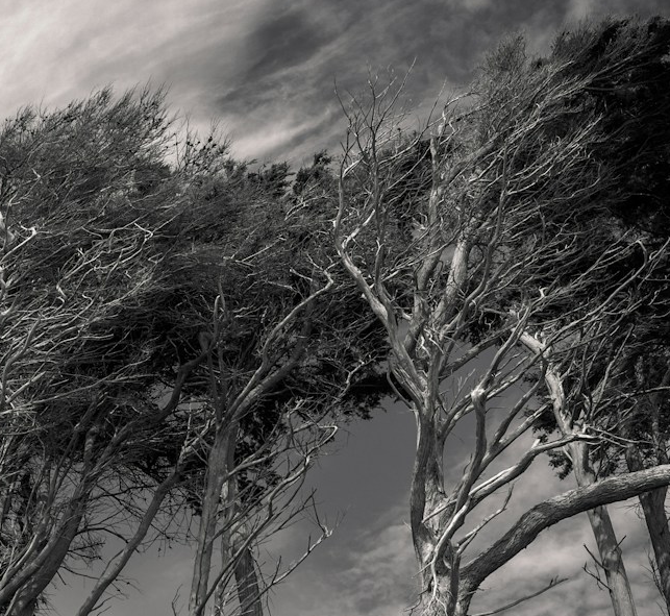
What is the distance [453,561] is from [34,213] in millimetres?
9590

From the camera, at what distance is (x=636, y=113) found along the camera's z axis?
51.7 ft

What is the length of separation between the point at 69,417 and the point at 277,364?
432 centimetres

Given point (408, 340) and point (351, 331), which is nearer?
point (408, 340)

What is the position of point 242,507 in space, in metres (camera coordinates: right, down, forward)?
(-1.70, 3.65, 16.87)

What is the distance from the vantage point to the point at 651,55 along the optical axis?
16106 millimetres

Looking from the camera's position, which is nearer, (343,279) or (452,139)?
(452,139)

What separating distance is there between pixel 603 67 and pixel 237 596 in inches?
427

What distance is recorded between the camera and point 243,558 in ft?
55.0

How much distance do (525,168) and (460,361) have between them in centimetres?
289

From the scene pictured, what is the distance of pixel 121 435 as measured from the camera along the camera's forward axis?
59.8 feet

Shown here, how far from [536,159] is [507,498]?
16.2 ft

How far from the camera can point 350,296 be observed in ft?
55.3

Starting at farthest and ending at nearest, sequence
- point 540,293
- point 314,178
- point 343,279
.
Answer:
1. point 314,178
2. point 343,279
3. point 540,293

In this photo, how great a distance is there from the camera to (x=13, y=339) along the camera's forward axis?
15.7m

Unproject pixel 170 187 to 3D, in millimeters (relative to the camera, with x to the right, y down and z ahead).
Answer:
(-2982, -2164, 17038)

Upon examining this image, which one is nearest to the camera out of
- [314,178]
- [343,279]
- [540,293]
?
[540,293]

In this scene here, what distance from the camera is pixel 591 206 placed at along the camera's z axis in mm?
14932

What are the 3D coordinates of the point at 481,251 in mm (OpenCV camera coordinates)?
(2067, -779, 13425)

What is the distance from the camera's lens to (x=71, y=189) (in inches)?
636

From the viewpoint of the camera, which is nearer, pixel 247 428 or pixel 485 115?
pixel 485 115

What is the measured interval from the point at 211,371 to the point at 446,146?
6768 millimetres

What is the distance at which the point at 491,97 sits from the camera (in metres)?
13.0
